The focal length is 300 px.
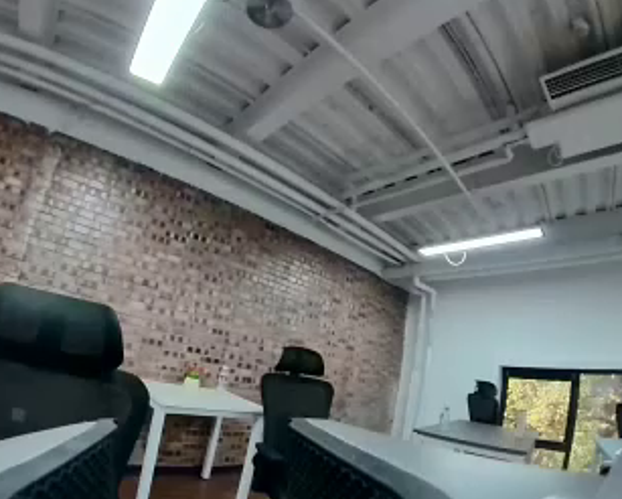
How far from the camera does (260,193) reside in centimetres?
291.9

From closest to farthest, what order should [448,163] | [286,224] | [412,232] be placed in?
[448,163], [286,224], [412,232]

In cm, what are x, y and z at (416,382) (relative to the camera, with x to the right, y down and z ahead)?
(153.0, 177.6, 415.8)

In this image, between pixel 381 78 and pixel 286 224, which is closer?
pixel 381 78

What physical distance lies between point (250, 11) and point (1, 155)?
1800 mm

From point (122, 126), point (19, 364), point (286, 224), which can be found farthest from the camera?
point (286, 224)

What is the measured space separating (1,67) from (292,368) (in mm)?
2812

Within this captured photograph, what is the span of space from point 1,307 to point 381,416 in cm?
448.6

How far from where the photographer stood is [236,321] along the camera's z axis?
98.48 inches

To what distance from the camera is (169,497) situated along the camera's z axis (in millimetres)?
1479

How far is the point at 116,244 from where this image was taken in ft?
6.04

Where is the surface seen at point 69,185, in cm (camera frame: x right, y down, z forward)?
(-160.2, -48.9, 164.1)

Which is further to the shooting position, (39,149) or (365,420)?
(365,420)

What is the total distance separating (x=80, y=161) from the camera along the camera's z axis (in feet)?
5.64

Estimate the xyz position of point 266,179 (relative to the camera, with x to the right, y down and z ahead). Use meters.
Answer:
(-0.356, -0.594, 2.567)

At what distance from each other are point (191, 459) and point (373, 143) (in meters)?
3.06

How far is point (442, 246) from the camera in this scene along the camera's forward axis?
3.23 metres

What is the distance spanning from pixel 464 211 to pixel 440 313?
150.2 centimetres

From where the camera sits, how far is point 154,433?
1340 millimetres

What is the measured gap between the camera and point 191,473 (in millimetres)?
1922

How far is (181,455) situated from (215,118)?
9.211ft

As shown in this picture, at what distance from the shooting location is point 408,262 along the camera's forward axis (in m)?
4.22

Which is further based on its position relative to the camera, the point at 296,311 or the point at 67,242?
the point at 296,311
